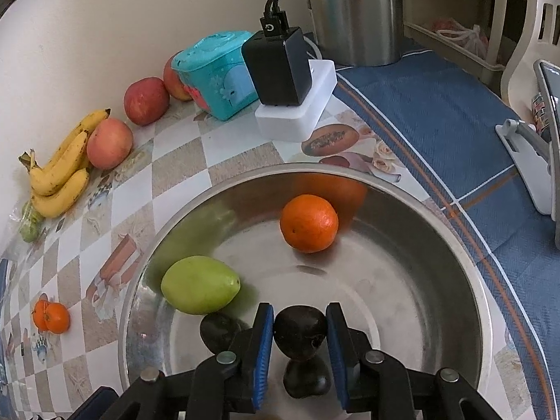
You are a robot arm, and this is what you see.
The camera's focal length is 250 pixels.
[request] If the dark fruit near (299, 325) slid steadily rightward across the picture while the green fruit near (199, 285) stayed put, would their side-to-side gap shrink at first?
(a) yes
(b) no
[reply] (b)
[request] If the image is covered over from the top downward, is the black adapter hidden before the green fruit near (199, 285)?
(a) no
(b) yes
[reply] (b)
[request] A person stands in front of the camera, facing it. Which of their hands, right or left, is nearer to the metal bowl near (403, 281)?
(a) right
(b) left
[reply] (b)
